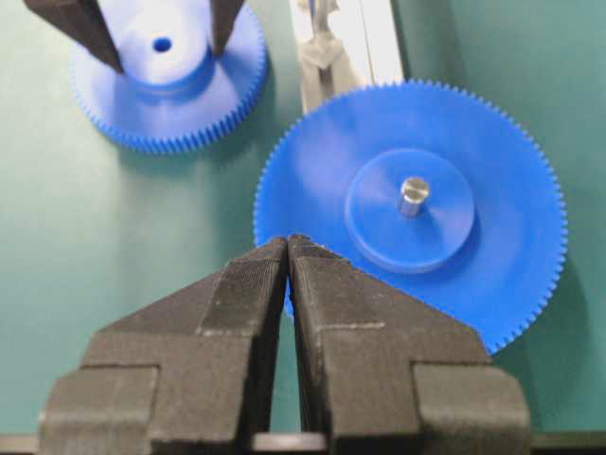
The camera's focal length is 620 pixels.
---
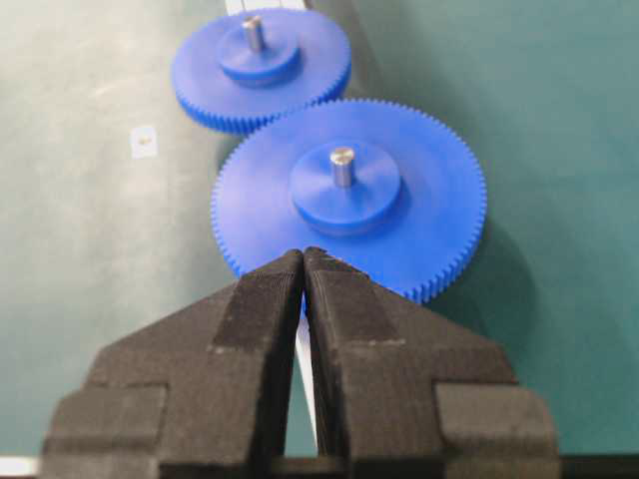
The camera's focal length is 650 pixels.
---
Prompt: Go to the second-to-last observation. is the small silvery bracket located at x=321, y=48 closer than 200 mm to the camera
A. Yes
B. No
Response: B

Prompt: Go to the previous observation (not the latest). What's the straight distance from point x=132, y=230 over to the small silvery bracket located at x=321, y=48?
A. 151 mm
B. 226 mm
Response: A

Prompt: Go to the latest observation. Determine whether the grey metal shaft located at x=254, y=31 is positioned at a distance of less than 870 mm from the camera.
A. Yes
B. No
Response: A

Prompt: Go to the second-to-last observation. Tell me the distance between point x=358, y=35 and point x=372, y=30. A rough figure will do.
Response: 9 mm.

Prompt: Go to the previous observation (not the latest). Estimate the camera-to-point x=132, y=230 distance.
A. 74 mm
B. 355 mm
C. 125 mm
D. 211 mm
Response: B

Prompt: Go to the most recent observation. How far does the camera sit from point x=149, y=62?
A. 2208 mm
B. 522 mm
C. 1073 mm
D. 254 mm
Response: B

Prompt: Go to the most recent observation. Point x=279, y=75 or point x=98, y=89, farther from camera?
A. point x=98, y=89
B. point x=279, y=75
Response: A

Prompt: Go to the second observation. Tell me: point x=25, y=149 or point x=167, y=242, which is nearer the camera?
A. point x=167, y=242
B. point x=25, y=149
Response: A

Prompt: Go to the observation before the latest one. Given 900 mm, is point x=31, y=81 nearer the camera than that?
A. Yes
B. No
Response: A

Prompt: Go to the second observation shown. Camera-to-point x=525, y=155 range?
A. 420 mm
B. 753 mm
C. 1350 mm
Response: A

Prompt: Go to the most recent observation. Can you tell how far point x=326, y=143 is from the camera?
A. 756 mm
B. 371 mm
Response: B

